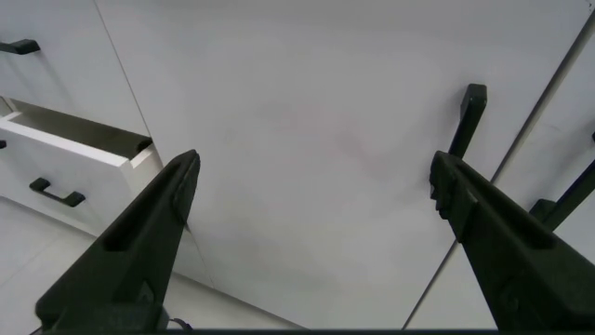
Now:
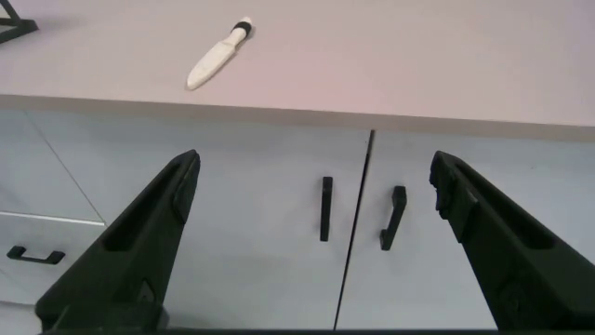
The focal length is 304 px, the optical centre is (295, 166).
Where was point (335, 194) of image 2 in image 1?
[479, 119]
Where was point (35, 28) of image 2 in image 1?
out of view
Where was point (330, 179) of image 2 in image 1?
[483, 88]
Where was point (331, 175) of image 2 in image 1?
[485, 82]
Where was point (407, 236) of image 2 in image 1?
[584, 219]
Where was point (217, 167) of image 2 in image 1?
[299, 57]
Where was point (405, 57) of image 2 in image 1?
out of view
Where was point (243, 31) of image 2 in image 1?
out of view
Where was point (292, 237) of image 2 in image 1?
[380, 194]
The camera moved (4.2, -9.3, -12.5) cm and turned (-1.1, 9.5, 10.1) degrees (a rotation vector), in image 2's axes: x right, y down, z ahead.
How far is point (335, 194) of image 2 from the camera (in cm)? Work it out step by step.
In image 1: (479, 119)
Lens distortion: small
With the camera's turn undone = (479, 119) rotated by (1.1, -9.5, -10.1) degrees = (406, 92)
Shift in y = 92 - 194 = -102 px
Pixels from centre = 92 - 166 = -74 px
Depth = (focal length × move down - pixels from centre × move ahead) / shift = (304 × (-9.3) - (-74) × (-12.5)) / (-102) = (-2827.2 - 925) / (-102) = -3752.2 / (-102) = 36.8 cm
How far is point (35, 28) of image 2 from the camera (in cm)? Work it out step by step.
In image 1: out of view, so can't triangulate
Depth by eye ≈ 47.1 cm
